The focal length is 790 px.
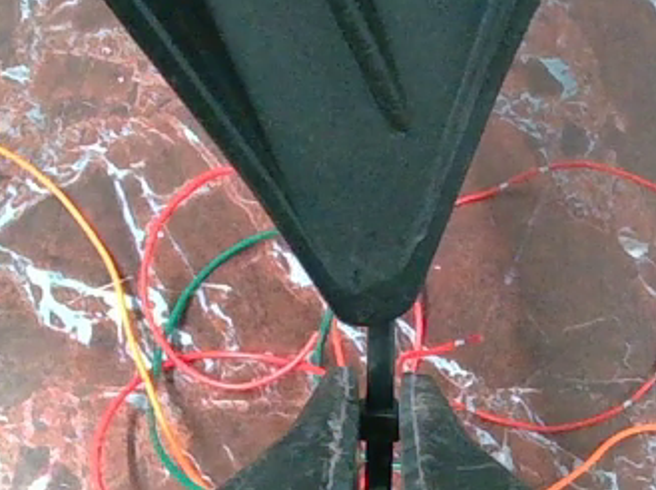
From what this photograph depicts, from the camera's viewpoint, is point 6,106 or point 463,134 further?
point 6,106

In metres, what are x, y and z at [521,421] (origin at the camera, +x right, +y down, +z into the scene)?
(0.058, 0.053, 0.229)

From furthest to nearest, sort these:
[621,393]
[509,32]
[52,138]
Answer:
[52,138]
[621,393]
[509,32]

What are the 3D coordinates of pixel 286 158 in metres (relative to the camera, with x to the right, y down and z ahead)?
(-0.006, -0.012, 0.114)

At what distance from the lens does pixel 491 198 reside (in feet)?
0.852

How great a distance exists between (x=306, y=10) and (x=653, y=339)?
18.6 cm

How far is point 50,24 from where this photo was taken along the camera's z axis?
27.4 centimetres

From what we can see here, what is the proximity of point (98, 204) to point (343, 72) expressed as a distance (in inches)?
6.26

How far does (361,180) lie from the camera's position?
11.5 centimetres

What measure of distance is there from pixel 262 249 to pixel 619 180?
0.125 metres

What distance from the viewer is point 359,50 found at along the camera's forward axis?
105 mm

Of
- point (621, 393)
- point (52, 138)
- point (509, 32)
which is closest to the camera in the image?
point (509, 32)

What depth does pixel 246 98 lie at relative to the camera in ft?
0.358

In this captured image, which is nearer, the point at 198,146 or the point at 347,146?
the point at 347,146

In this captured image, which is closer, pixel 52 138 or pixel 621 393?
pixel 621 393

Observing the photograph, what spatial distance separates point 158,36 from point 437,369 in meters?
0.159

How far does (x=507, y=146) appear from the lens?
0.268m

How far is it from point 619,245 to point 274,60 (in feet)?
0.604

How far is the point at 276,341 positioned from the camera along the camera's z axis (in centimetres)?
23.4

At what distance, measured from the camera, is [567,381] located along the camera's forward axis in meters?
0.235

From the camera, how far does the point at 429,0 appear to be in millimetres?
103

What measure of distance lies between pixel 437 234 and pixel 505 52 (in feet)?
0.097

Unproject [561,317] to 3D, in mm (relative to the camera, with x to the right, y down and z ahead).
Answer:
(74, 23, 244)
